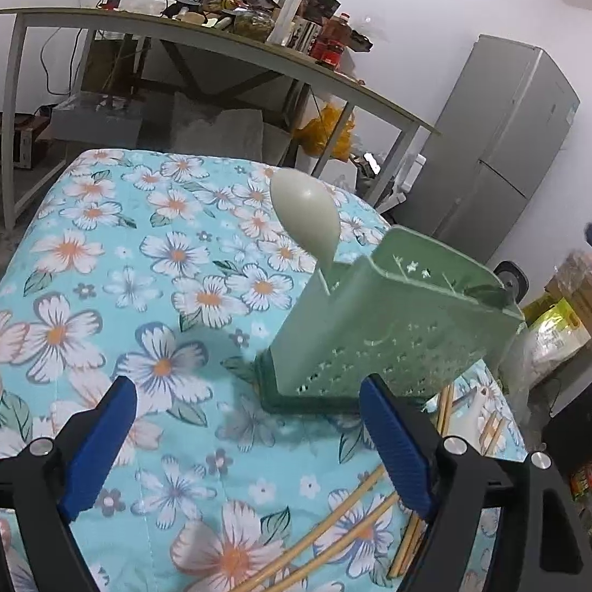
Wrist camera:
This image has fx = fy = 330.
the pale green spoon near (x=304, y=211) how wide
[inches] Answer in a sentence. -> Side to side, the width of the pale green spoon near (x=304, y=211) is about 2.3 inches.
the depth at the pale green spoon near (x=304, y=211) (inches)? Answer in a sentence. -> From the lens, the pale green spoon near (x=304, y=211) is about 7.4 inches away.
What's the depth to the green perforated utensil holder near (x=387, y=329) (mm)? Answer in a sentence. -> Measured from the camera, the green perforated utensil holder near (x=387, y=329) is 185 millimeters away.
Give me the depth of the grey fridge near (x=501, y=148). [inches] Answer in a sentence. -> In camera coordinates, the grey fridge near (x=501, y=148) has a depth of 53.7 inches.
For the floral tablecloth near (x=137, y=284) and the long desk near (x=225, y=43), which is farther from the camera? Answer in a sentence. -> Of the two, the floral tablecloth near (x=137, y=284) and the long desk near (x=225, y=43), the farther is the long desk.
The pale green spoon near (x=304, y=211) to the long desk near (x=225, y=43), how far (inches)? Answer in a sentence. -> The long desk near (x=225, y=43) lies at a distance from the pale green spoon near (x=304, y=211) of about 26.6 inches.
